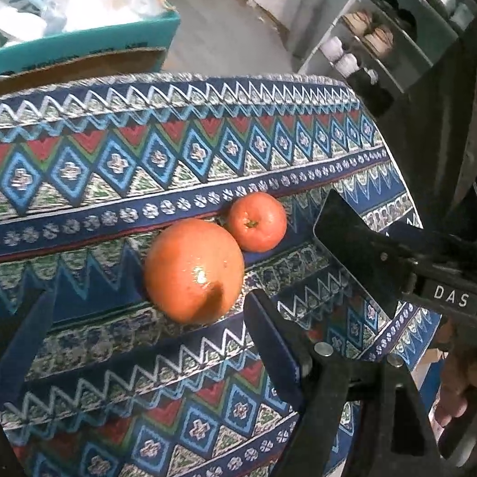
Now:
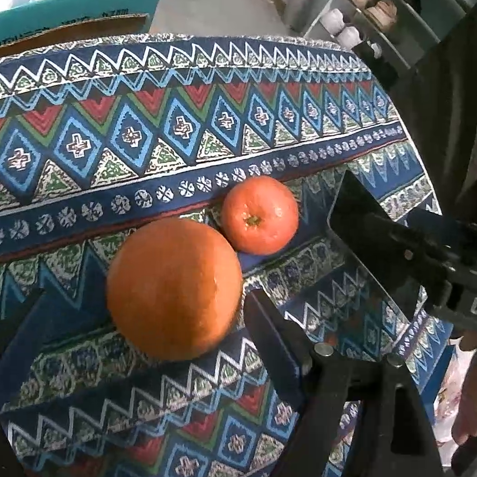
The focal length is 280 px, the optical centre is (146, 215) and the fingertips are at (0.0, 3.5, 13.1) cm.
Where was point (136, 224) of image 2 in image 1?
[163, 226]
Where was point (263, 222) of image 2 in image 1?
[259, 225]
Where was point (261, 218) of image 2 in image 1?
[258, 222]
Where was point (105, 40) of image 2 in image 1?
[137, 77]
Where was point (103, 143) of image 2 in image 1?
[136, 163]
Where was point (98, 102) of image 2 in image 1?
[133, 130]
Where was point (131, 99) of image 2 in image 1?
[158, 128]
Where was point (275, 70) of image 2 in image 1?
[273, 105]
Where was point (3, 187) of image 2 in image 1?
[58, 192]
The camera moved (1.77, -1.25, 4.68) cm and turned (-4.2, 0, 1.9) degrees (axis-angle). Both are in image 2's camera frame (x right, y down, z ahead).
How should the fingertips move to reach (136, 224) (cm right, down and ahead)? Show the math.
Match in image 1: (163, 226)
Lens distortion: small
Corrected for the turn = (163, 226) rotated by (4.2, 0, -1.9) degrees = (163, 205)
Shift in x = 163 - 136 = 27 px
Pixels from centre = 163 - 146 = 17 px
Depth = (focal length · move right - pixels from centre · move ahead) / shift = (280 · 1.77 - 17 · 4.68) / 27 = (495.6 - 79.56) / 27 = 416.04 / 27 = 15.4 cm
Right of the camera = (x - centre x) · depth / focal length = (136 - 146) · 15.4 / 280 = -0.6 cm
Down from the camera = (y - centre y) · depth / focal length = (224 - 215) · 15.4 / 280 = 0.5 cm
Offset = (right, down, depth) - fingertips = (-0.6, 0.5, 15.4) - (0.0, 3.5, 13.1) = (-0.6, -3.0, 2.3) cm
Would closing now pinch that exact spot? no
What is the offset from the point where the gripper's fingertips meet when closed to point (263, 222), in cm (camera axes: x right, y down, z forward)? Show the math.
Match in image 1: (259, 225)
Lens distortion: small
Corrected for the turn = (259, 225) rotated by (4.2, 0, -1.9) degrees = (259, 201)
Shift in y = 201 - 222 = -21 px
Pixels from centre = 201 - 215 = -14 px
Depth = (focal length · move down - pixels from centre · move ahead) / shift = (280 · (-1.25) - (-14) · 4.68) / (-21) = (-350 - (-65.52)) / (-21) = -284.48 / (-21) = 13.5 cm
Right of the camera ≈ 6.0 cm
Down from the camera ≈ 0.3 cm
Offset = (right, down, depth) - fingertips = (6.0, 0.3, 13.5) - (0.0, 3.5, 13.1) = (6.0, -3.2, 0.4) cm
Would closing now pinch that exact spot? no
